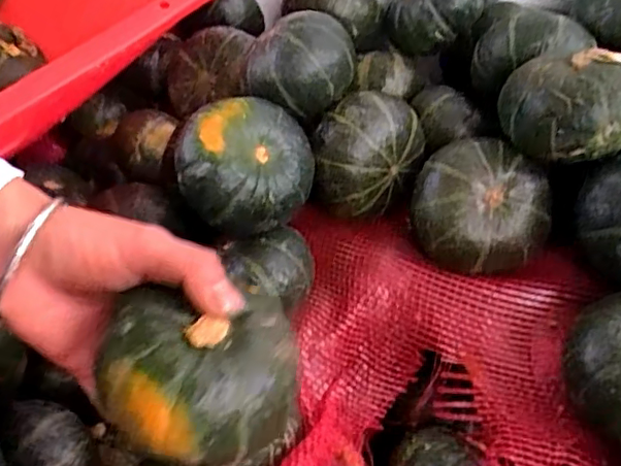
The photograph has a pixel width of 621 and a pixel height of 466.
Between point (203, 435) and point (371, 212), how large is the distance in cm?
26.8

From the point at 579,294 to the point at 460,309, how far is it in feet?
0.26

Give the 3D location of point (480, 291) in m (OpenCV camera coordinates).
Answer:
(0.121, 0.041, 0.431)

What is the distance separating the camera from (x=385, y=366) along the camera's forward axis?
0.44 meters

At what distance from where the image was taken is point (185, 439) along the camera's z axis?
0.25 metres

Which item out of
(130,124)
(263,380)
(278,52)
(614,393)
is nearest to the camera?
(263,380)

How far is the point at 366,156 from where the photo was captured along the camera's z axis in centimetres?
44.7

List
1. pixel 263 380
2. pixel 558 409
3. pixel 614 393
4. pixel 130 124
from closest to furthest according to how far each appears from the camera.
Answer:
pixel 263 380, pixel 614 393, pixel 558 409, pixel 130 124

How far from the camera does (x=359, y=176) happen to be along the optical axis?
1.484 feet

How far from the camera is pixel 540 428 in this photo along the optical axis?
14.68 inches

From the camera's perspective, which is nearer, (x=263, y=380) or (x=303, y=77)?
(x=263, y=380)

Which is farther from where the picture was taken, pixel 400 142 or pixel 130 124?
pixel 130 124

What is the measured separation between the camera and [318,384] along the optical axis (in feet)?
1.43

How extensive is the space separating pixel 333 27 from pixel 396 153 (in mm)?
110

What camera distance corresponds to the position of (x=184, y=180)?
41.2cm

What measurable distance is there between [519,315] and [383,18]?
29.3 centimetres

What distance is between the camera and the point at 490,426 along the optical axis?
1.250ft

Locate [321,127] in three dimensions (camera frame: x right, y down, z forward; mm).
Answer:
(8, -81, 464)

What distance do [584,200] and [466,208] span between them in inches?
2.99

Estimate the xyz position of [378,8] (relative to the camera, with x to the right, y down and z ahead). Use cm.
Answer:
(6.0, -20.0, 54.1)

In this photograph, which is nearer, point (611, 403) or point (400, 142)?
point (611, 403)

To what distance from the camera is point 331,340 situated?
44.2 centimetres

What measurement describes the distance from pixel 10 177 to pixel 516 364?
328 millimetres
